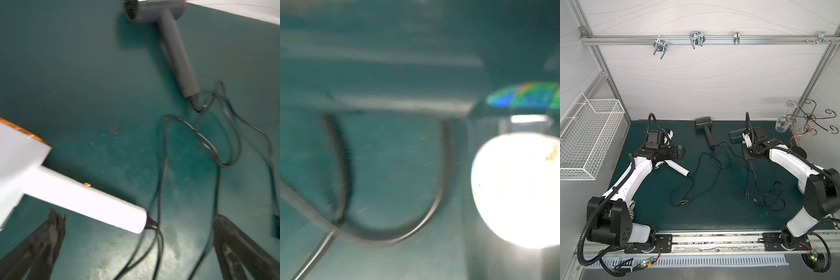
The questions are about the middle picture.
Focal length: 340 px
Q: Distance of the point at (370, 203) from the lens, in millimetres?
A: 244
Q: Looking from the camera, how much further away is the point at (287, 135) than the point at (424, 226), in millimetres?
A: 37
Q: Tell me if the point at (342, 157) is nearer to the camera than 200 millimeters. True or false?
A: False
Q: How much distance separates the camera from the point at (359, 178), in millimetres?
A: 248
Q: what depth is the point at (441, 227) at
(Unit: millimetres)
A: 227
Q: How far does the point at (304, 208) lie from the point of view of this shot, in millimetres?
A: 259
